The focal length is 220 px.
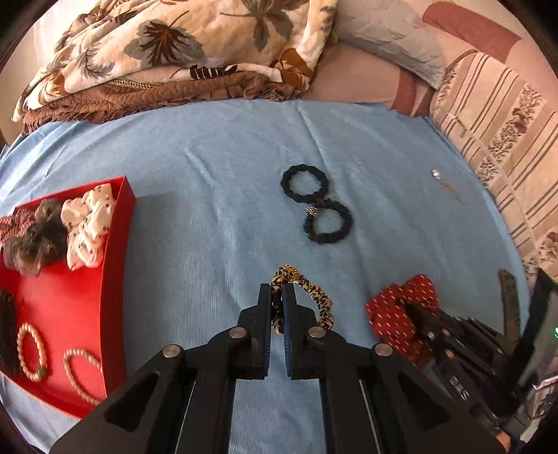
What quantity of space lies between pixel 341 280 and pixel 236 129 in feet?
0.837

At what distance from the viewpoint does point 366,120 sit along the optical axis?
37.6 cm

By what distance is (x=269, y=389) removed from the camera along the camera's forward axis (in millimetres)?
136

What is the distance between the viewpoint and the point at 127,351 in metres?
0.129

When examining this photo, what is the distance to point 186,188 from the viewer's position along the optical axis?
0.224 meters

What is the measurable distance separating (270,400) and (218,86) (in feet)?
1.522

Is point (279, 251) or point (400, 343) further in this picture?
point (279, 251)

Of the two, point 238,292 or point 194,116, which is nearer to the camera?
point 238,292

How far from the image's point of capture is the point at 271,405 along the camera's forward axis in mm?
128

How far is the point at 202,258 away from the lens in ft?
0.613

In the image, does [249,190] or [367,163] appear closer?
[249,190]

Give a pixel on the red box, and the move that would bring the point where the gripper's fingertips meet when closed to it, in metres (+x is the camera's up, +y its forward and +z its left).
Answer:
[114, 265], offset (0.007, 0.017, 0.143)

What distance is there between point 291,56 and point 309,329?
17.62 inches

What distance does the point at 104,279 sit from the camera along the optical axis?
126 mm

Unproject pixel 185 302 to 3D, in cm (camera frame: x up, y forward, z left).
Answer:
(-5.9, 16.4, 7.8)

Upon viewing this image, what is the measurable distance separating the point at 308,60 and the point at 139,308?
462mm

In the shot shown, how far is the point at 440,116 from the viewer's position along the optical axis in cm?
40.0

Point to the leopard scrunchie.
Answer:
(319, 300)

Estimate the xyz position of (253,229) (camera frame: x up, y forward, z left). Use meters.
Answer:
(0.004, 0.210, 0.023)
